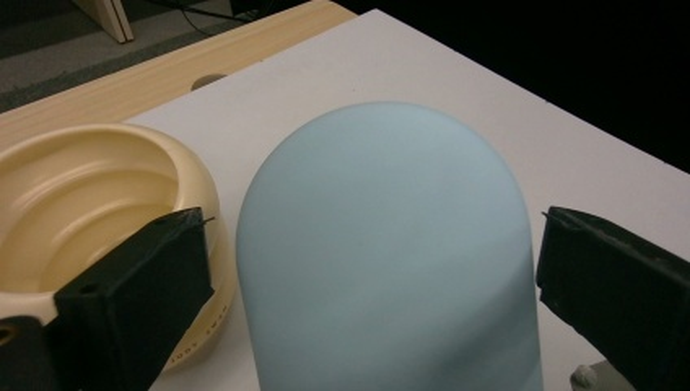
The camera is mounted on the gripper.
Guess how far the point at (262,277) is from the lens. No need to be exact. 4 inches
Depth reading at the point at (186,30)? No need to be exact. 63 inches
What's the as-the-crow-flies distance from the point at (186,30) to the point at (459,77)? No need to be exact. 62 inches
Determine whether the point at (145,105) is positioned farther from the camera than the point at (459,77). No
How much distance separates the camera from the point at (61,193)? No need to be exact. 7 inches
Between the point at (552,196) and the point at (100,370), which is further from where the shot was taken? The point at (552,196)
